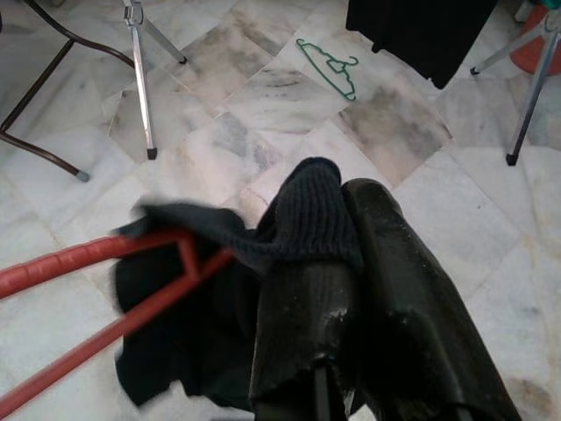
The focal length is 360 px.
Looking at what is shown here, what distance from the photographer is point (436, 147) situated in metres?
1.06

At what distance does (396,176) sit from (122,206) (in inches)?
29.49

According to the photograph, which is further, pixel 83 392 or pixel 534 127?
pixel 534 127

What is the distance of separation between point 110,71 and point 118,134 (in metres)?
0.30

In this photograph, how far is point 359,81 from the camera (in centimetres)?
120.4

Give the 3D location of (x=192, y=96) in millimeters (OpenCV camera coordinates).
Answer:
(-289, -349, 1148)

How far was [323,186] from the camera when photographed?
2.91 inches

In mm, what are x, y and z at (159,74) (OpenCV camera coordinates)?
(-416, -443, 1202)

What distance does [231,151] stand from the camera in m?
1.04

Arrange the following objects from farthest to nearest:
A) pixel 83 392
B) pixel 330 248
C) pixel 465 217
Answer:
pixel 465 217, pixel 83 392, pixel 330 248

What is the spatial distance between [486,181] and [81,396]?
43.99 inches

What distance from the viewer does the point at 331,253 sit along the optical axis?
60 mm

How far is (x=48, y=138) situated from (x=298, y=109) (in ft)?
2.46

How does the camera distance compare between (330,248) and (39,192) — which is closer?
(330,248)

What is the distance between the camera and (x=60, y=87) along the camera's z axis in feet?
3.79

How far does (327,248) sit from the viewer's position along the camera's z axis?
60 millimetres

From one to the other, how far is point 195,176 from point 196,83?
380 millimetres

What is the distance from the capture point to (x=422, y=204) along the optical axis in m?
0.96

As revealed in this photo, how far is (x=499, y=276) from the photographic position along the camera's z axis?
0.86 meters

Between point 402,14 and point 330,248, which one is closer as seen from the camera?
point 330,248

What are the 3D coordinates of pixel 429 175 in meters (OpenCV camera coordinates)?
(0.415, -0.083, 1.006)

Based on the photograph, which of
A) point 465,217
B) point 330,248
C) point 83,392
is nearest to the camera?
point 330,248

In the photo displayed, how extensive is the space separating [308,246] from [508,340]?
935mm
